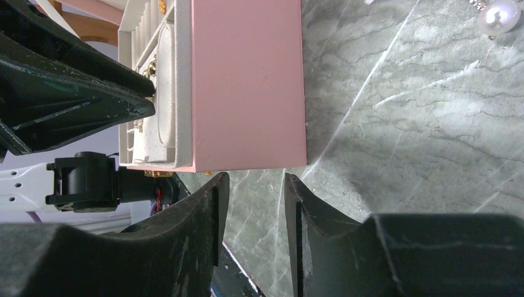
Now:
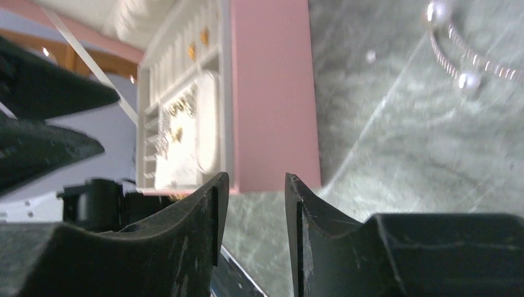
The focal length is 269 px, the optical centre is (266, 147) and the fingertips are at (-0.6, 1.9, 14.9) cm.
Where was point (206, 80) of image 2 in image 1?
[165, 35]
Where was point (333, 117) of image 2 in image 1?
[322, 80]
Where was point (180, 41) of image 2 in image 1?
out of view
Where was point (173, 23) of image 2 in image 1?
out of view
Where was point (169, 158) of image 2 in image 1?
[144, 130]
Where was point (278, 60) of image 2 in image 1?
[254, 7]
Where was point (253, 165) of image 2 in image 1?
[223, 140]
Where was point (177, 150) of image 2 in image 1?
[149, 122]
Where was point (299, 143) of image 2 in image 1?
[280, 111]
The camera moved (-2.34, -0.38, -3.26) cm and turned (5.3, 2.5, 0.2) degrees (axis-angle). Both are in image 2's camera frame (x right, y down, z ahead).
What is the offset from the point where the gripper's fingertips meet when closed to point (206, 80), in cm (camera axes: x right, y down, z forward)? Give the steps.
In image 1: (165, 35)
Lens distortion: small
Without the rotation = (165, 35) rotated by (-5.3, -2.5, -0.2) degrees = (155, 62)
Parallax in x = 155 - 206 = -51 px
Pixels from centre = 155 - 266 = -111 px
Depth = (focal length * move right - pixels from centre * move ahead) / parallax = (269 * (-2.34) - (-111) * (-3.26)) / (-51) = (-629.46 - 361.86) / (-51) = -991.32 / (-51) = 19.4 cm
Right of the camera = (x - centre x) * depth / focal length = (206 - 266) * 19.4 / 269 = -4.3 cm
Down from the camera = (y - centre y) * depth / focal length = (80 - 147) * 19.4 / 269 = -4.8 cm
Offset = (right, down, depth) - fingertips = (-4.3, -4.8, 19.4) - (-0.6, 1.9, 14.9) = (-3.7, -6.7, 4.5) cm
Between the fingers? no
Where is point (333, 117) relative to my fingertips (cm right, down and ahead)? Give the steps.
In image 1: (322, 80)
Lens distortion: small
Without the rotation = (322, 80) rotated by (-5.3, -2.5, -0.2) degrees = (309, 106)
Parallax in x = 309 - 333 = -24 px
Pixels from centre = 309 - 266 = 43 px
Depth = (focal length * move right - pixels from centre * move ahead) / parallax = (269 * (-2.34) - 43 * (-3.26)) / (-24) = (-629.46 - (-140.18)) / (-24) = -489.28 / (-24) = 20.4 cm
Right of the camera = (x - centre x) * depth / focal length = (333 - 266) * 20.4 / 269 = 5.1 cm
Down from the camera = (y - centre y) * depth / focal length = (117 - 147) * 20.4 / 269 = -2.3 cm
Offset = (right, down, depth) - fingertips = (5.1, -2.3, 20.4) - (-0.6, 1.9, 14.9) = (5.7, -4.2, 5.5) cm
Between the fingers? no
